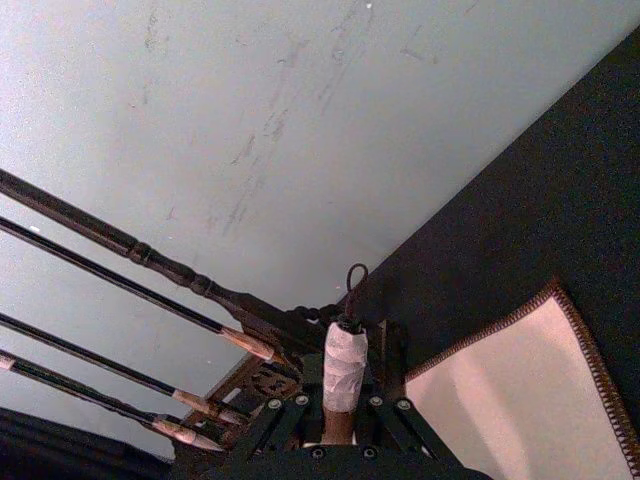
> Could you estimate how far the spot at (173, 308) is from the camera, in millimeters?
247 mm
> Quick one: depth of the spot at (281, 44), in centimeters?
29.8 cm
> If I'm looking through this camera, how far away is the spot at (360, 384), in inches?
5.6 in
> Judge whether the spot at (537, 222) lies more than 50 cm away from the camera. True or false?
false
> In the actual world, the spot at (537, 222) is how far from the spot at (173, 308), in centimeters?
23.7 cm
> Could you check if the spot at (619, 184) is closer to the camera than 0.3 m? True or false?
true
